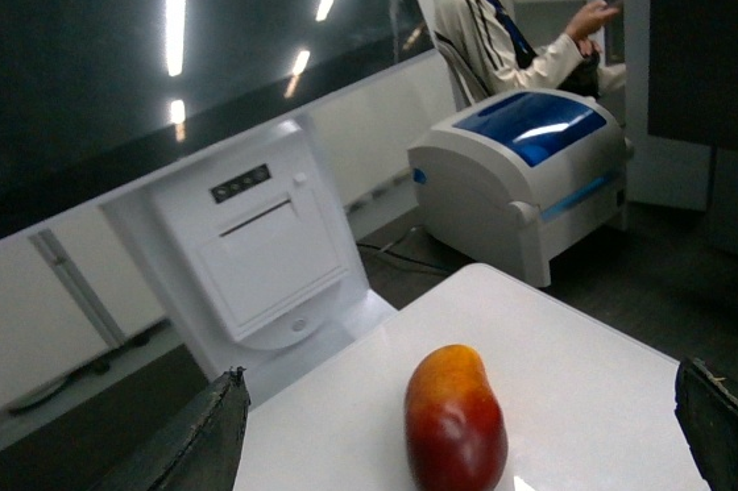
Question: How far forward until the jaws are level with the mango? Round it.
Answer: around 14 centimetres

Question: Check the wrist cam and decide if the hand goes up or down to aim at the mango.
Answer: down

